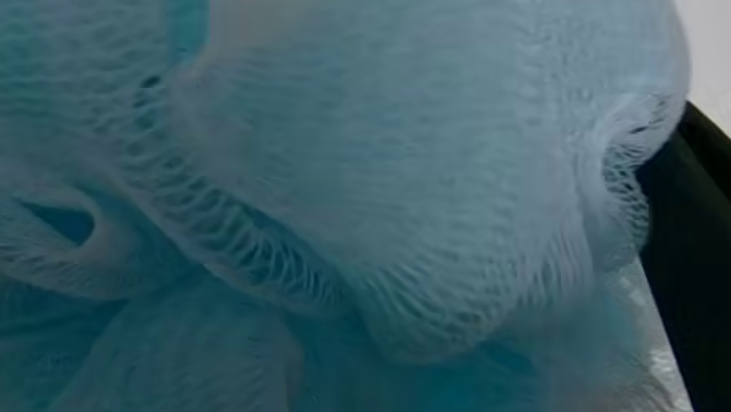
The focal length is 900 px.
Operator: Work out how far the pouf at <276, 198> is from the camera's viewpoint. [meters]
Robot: Its depth is about 0.090 m.
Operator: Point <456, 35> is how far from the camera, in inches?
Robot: Its depth is about 3.4 in.
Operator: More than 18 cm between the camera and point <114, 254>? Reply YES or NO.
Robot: NO
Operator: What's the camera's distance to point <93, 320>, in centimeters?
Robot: Point <93, 320> sits about 10.2 cm away.
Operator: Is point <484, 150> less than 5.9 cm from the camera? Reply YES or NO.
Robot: NO
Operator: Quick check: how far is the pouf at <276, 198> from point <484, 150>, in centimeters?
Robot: ~2.0 cm
